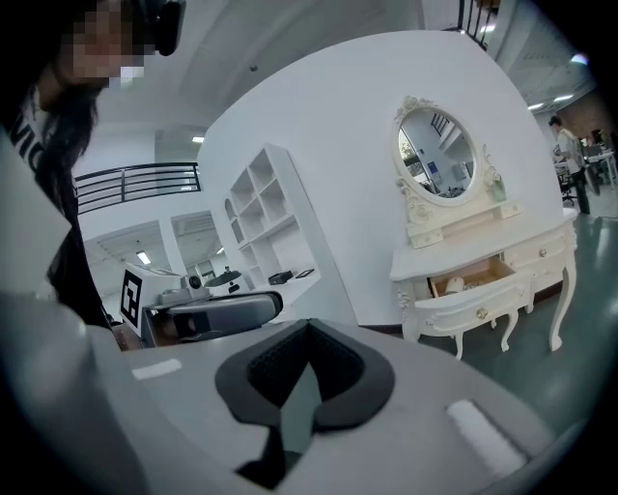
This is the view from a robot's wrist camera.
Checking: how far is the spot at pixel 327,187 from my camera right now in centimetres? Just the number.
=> 107
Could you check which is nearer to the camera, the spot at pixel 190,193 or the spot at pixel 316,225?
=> spot at pixel 316,225
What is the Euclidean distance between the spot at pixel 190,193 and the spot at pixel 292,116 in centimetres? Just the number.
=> 253
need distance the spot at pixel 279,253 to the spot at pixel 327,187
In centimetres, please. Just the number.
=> 87
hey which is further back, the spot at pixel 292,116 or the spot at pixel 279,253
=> spot at pixel 279,253
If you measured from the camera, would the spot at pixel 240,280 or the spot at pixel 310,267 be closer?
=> spot at pixel 310,267
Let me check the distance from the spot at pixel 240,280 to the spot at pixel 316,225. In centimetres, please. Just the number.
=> 135
